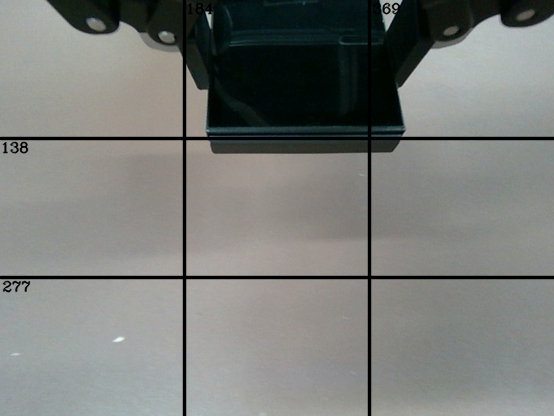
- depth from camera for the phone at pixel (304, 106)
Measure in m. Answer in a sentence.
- The range from the camera to the phone at pixel (304, 106) is 0.132 meters.
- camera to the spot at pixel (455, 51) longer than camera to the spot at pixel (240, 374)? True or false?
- True
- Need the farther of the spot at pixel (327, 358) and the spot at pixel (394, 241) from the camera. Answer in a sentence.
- Of the spot at pixel (327, 358) and the spot at pixel (394, 241), the more distant from the viewpoint is the spot at pixel (394, 241).
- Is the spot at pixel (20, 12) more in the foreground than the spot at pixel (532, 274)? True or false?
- False
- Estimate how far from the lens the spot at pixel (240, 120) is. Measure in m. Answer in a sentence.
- From the lens, the spot at pixel (240, 120) is about 0.129 meters away.
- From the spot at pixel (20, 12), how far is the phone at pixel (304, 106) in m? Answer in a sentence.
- The distance from the spot at pixel (20, 12) to the phone at pixel (304, 106) is 0.442 meters.
